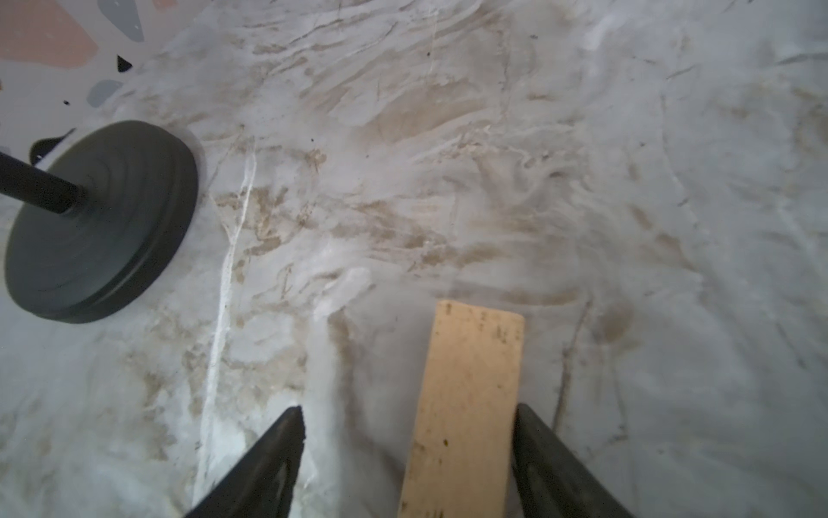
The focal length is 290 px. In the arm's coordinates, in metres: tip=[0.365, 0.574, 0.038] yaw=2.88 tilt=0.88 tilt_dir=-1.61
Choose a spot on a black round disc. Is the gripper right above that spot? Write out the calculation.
Black round disc: pixel (84, 257)
Spot straight below the gripper: (417, 419)
Error right in the picture ≈ -0.167 m
Error up in the picture ≈ 0.065 m
Picture right, in the arm's axes = (cos(yaw), sin(yaw)) = (cos(2.88), sin(2.88)) = (-0.966, 0.259)
Picture up, in the arm's axes = (-sin(yaw), cos(yaw)) = (-0.259, -0.966)
Move = error right × picture right + error up × picture up = -0.167 × (-0.966, 0.259) + 0.065 × (-0.259, -0.966) = (0.144, -0.106) m
Target = tip + move = (0.365, 0.574) + (0.144, -0.106) = (0.509, 0.468) m
Distance to move = √(0.144² + (-0.106)²) = 0.179 m
Lined up (within 0.02 m)? 0.179 ≥ 0.02, so no
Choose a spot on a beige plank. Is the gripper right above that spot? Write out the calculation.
Beige plank: pixel (455, 482)
Spot straight below the gripper: (417, 419)
Error right in the picture ≈ 0.015 m
Error up in the picture ≈ -0.013 m
Picture right, in the arm's axes = (cos(yaw), sin(yaw)) = (cos(2.88), sin(2.88)) = (-0.966, 0.259)
Picture up, in the arm's axes = (-sin(yaw), cos(yaw)) = (-0.259, -0.966)
Move = error right × picture right + error up × picture up = 0.015 × (-0.966, 0.259) + (-0.013) × (-0.259, -0.966) = (-0.011, 0.016) m
Target = tip + move = (0.365, 0.574) + (-0.011, 0.016) = (0.354, 0.590) m
Distance to move = √((-0.011)² + 0.016²) = 0.019 m
Lined up (within 0.02 m)? 0.019 < 0.02, so yes
